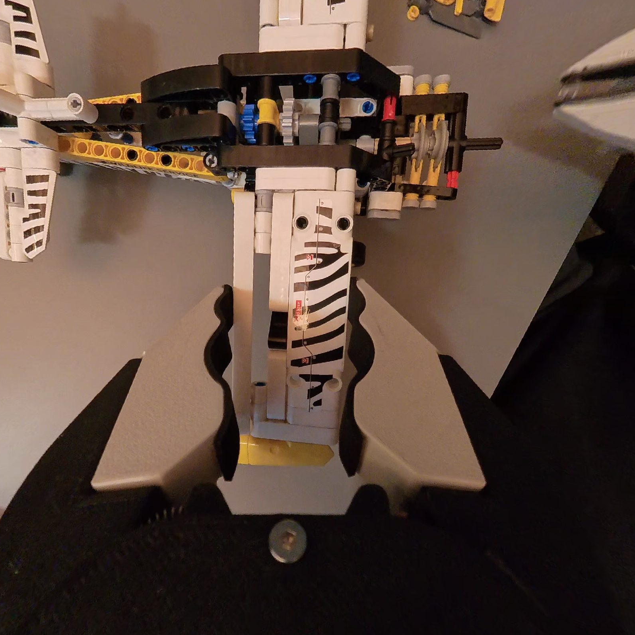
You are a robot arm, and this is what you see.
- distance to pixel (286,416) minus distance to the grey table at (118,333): -55 mm
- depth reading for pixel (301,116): 127 mm
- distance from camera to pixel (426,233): 249 mm
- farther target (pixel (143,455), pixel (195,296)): pixel (195,296)
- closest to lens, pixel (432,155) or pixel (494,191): pixel (432,155)
